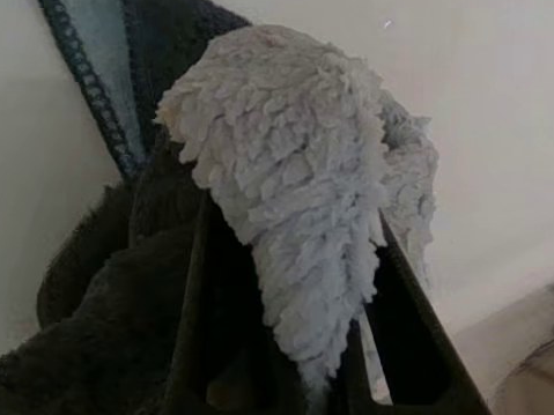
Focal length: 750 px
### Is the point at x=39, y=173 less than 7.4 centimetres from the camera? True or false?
False

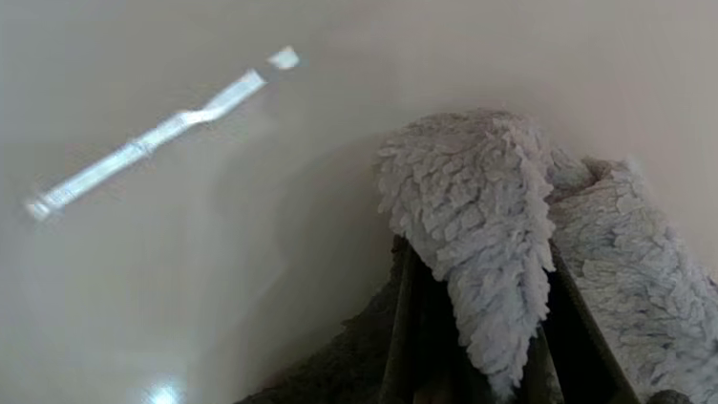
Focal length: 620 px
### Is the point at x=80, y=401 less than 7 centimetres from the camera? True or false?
False

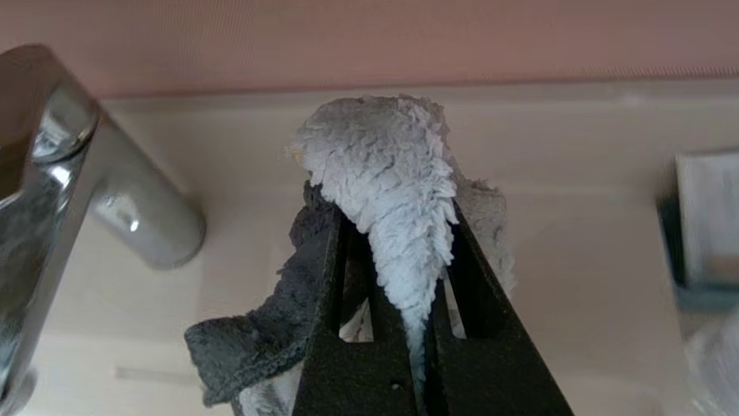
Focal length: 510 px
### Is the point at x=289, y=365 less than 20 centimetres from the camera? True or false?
True

